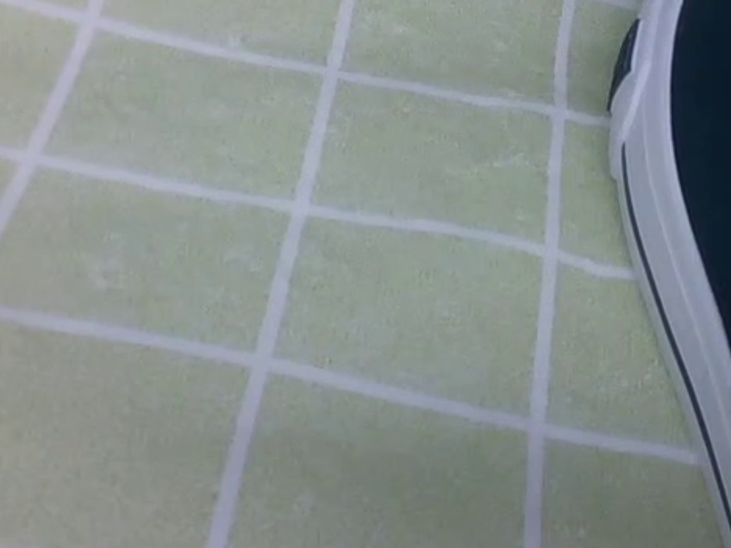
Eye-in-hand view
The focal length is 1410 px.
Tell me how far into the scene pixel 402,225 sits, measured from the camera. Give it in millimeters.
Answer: 275 mm.
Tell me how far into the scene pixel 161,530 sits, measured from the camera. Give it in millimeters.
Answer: 227 mm.
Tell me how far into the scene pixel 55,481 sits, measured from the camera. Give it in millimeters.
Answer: 230 mm.
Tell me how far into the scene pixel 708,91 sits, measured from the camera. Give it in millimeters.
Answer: 268 mm.
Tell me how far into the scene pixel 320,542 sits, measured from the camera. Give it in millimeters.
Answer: 229 mm.
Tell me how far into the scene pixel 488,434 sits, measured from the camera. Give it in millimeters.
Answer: 246 mm.
